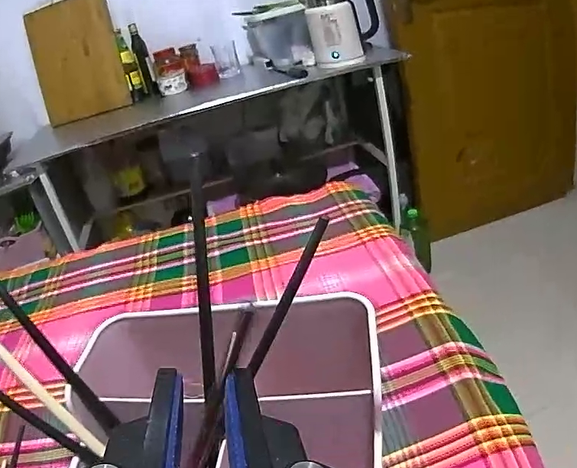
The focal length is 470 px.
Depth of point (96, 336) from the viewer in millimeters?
238
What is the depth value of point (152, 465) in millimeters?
79
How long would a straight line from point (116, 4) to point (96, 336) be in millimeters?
1518
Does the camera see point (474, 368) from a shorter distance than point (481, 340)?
yes
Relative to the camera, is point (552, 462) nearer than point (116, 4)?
yes
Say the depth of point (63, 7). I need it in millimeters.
1332
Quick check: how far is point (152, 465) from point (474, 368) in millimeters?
307
